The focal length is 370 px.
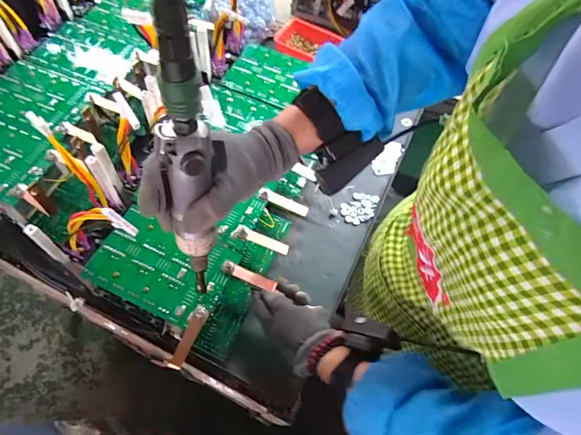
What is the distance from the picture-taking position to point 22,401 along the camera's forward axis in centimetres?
108.9

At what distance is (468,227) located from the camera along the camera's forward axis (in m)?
0.247

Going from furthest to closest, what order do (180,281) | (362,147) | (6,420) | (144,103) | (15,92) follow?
(6,420) → (15,92) → (144,103) → (180,281) → (362,147)

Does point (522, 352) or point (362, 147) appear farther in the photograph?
point (362, 147)

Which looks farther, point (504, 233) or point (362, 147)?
point (362, 147)

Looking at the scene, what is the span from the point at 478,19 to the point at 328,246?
0.431 meters

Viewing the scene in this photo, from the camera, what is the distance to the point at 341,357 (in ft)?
1.434

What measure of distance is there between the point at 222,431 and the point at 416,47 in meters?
1.246

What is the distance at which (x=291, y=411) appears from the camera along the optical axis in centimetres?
53.7

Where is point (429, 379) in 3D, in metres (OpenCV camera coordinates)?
(0.140, 0.165, 0.374)

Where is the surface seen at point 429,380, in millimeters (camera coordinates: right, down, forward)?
(139, 166, 373)

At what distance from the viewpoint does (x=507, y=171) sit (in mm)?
200

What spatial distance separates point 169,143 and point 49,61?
1.845 feet

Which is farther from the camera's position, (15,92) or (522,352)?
(15,92)

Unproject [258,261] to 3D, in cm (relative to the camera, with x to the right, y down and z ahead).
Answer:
(-5.5, 7.3, 59.7)

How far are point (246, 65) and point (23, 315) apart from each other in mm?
1240

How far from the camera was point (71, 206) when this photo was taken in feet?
1.998

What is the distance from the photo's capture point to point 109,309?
0.556m

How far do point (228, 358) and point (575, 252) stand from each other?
446mm

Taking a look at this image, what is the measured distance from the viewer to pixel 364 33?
0.364m

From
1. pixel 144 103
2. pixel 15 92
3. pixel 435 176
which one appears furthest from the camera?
pixel 15 92

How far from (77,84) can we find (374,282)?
58.9cm

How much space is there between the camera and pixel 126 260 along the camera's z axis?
18.85 inches
